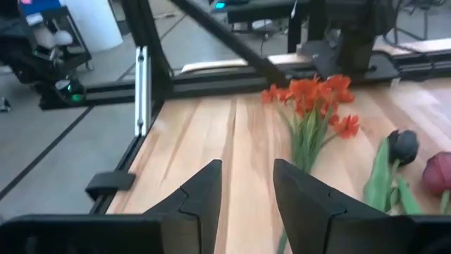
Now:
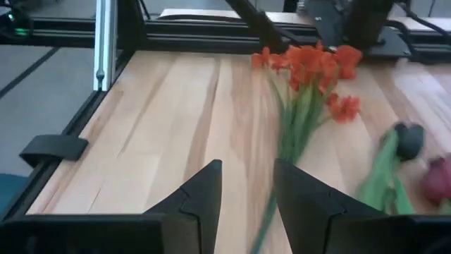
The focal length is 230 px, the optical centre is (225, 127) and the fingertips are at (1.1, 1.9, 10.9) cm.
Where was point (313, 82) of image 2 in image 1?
[316, 107]
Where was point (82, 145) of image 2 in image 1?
[131, 178]
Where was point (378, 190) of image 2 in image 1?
[381, 190]
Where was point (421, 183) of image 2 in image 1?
[422, 180]
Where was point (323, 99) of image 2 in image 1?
[326, 120]
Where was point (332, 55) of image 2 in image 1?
[327, 83]
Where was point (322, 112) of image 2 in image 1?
[327, 131]
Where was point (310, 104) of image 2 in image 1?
[314, 126]
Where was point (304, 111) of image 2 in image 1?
[310, 132]
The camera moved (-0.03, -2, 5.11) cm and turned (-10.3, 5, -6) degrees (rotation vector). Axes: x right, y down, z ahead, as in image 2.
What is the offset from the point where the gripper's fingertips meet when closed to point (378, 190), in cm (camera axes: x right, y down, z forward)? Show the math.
Same point in image 1: (381, 190)
Lens distortion: small
With the camera's turn undone = (381, 190) rotated by (10.3, -5, 6) degrees = (344, 159)
Disparity in x = 344 − 378 = -34 px
Pixels from centre = 344 − 225 = 119 px
Depth = (focal length × move right − pixels from centre × move ahead) / disparity = (230 × (-0.03) − 119 × 5.11) / (-34) = (-6.9 − 608.09) / (-34) = -614.99 / (-34) = 18.1 cm
Right of the camera ≈ 12.2 cm
Down from the camera ≈ 5.0 cm
From the fingertips = (right, down, depth) − fingertips = (12.2, 5.0, 18.1) − (1.1, 1.9, 10.9) = (11.1, 3.1, 7.2) cm
Is that point where the fingertips would close? no
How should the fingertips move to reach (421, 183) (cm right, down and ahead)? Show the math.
Same point in image 1: (422, 180)
Lens distortion: small
With the camera's turn undone = (422, 180) rotated by (10.3, -5, 6) degrees = (381, 153)
Disparity in x = 381 − 421 = -40 px
Pixels from centre = 381 − 225 = 156 px
Depth = (focal length × move right − pixels from centre × move ahead) / disparity = (230 × (-0.03) − 156 × 5.11) / (-40) = (-6.9 − 797.16) / (-40) = -804.06 / (-40) = 20.1 cm
Right of the camera ≈ 17.4 cm
Down from the camera ≈ 4.9 cm
From the fingertips = (right, down, depth) − fingertips = (17.4, 4.9, 20.1) − (1.1, 1.9, 10.9) = (16.3, 3.0, 9.2) cm
Is that point where the fingertips would close? no
